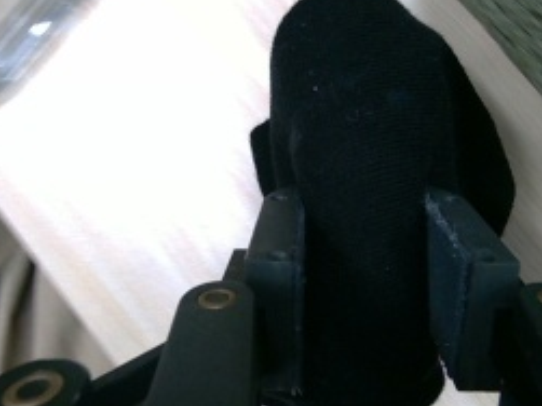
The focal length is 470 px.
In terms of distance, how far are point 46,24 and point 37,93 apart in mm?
26

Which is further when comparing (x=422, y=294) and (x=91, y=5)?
(x=91, y=5)

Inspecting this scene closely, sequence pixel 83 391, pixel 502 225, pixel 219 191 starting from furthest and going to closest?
pixel 219 191 > pixel 502 225 > pixel 83 391

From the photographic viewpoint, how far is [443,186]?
0.100 metres

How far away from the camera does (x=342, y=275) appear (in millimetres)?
89

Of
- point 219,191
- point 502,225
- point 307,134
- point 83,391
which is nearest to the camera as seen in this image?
point 83,391

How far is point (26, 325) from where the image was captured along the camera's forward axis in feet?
0.772

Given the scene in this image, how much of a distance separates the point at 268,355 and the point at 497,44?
0.133 metres

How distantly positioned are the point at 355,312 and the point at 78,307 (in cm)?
12.9

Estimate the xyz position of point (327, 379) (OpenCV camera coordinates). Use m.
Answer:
(0.011, 0.034, 0.092)

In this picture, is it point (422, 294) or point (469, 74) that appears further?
point (469, 74)

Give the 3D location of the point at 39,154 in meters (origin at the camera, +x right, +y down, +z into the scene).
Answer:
(-0.085, -0.018, 0.183)

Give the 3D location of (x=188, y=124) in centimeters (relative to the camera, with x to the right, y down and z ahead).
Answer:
(-2.9, -2.8, 17.2)

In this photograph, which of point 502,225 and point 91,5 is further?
point 91,5

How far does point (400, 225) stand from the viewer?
8.8cm

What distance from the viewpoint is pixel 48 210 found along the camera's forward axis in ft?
0.600

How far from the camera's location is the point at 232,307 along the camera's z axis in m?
0.070

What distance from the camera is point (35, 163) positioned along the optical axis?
18.3 cm

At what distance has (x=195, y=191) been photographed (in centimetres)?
17.3

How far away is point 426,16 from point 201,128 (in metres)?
0.088

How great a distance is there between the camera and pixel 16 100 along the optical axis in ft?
0.603

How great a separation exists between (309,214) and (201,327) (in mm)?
34

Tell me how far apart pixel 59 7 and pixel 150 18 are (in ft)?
0.114
